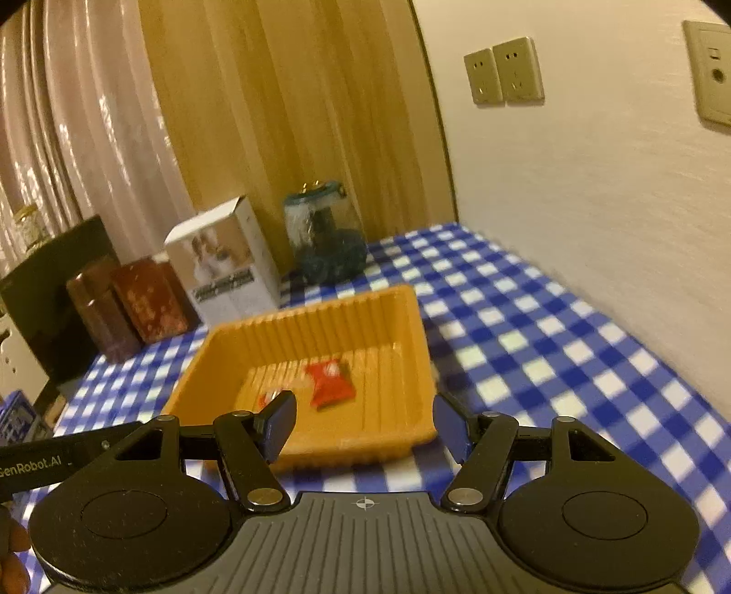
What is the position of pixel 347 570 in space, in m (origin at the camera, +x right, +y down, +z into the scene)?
(-0.003, 0.038, 0.040)

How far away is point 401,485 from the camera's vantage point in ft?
0.835

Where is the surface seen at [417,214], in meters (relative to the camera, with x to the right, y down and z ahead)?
(0.107, -0.208, 0.678)

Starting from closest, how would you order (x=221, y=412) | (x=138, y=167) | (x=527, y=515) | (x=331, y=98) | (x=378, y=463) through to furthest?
1. (x=527, y=515)
2. (x=378, y=463)
3. (x=221, y=412)
4. (x=331, y=98)
5. (x=138, y=167)

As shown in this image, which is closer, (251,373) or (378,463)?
(378,463)

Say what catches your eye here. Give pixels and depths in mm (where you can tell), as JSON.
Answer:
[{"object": "small packet", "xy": [267, 398]}, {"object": "tray", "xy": [411, 320], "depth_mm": 332}, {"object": "larger packet", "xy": [330, 377], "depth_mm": 360}]

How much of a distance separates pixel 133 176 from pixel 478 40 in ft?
4.759

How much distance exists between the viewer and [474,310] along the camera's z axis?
0.429 metres

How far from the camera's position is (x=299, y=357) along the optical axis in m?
0.426

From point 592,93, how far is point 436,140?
0.400 meters

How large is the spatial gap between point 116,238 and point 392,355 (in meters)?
1.556

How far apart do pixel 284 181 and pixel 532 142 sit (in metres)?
0.427

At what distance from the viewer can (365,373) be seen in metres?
0.382

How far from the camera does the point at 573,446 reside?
0.243 feet

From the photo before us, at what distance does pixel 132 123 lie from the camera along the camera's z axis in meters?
1.044

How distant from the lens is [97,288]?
485 millimetres

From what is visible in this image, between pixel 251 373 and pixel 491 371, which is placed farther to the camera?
pixel 251 373

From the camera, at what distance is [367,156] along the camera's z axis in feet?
1.960
